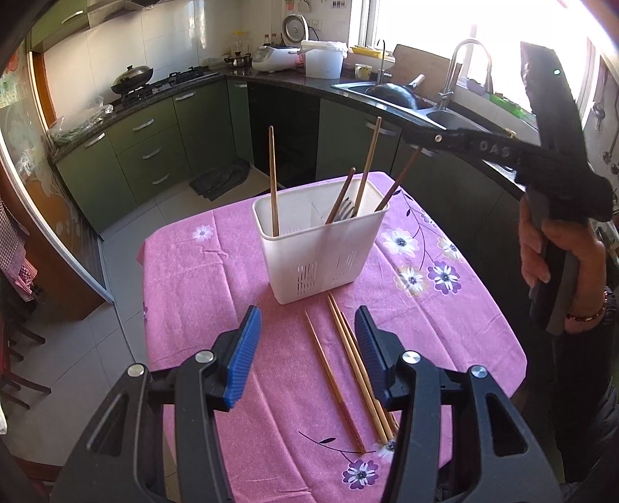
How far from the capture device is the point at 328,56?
0.881 meters

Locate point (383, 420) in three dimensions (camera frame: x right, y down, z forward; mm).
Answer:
(100, 216, 242)

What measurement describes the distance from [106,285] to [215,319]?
1292mm

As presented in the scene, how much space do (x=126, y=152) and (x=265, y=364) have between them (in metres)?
1.557

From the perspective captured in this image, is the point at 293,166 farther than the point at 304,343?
Yes

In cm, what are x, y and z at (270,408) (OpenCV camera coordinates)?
(-4.6, 19.6, 25.4)

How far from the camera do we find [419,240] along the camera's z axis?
0.431 metres

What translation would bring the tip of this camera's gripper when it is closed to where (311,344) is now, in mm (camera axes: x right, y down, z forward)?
(7, 90, 179)

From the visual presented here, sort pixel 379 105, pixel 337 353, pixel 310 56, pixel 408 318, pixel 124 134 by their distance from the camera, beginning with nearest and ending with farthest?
pixel 337 353, pixel 408 318, pixel 379 105, pixel 310 56, pixel 124 134

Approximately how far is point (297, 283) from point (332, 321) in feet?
0.271

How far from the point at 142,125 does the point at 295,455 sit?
1.669 m

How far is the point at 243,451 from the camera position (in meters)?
0.214

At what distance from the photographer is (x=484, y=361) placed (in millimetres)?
281

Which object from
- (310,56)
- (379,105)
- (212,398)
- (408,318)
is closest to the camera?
(212,398)

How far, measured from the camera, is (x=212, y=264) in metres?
0.383

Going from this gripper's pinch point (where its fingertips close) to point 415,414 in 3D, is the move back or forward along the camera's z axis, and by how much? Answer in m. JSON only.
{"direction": "back", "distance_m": 0.078}

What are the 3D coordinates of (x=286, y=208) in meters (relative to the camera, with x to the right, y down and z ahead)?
(-0.023, -0.052, 0.269)

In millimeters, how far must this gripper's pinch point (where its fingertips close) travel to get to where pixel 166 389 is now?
84

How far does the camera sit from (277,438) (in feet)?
0.751

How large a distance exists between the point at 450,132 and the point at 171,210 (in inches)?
69.10

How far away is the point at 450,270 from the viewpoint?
389mm

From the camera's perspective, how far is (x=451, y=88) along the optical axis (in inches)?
29.77

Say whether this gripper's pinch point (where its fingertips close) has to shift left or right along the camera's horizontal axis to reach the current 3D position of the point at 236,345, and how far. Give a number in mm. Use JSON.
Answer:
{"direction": "left", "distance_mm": 28}

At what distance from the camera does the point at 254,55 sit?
3.397ft

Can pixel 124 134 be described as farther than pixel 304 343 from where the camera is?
Yes

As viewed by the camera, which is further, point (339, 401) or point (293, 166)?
point (293, 166)

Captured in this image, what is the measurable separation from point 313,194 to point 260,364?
0.748ft
